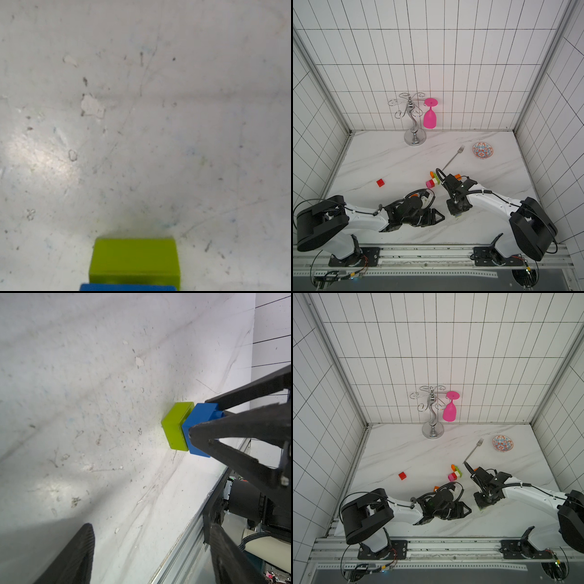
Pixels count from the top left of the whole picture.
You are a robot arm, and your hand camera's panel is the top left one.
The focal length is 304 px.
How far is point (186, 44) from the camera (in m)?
0.10
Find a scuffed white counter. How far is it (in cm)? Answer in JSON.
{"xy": [31, 45], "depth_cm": 9.9}
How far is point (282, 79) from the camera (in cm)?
9.8
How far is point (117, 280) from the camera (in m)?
0.10
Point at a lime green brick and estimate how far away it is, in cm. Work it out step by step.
Position in the image: (136, 259)
Edge pixels: (93, 253), (179, 268)
Span in the image = √((179 − 93)² + (268 − 253)²) = 87 px
Physical span ≈ 3.1 cm
Distance = focal length × physical span / span in the image = 304 × 3.1 / 87 = 10.8 cm
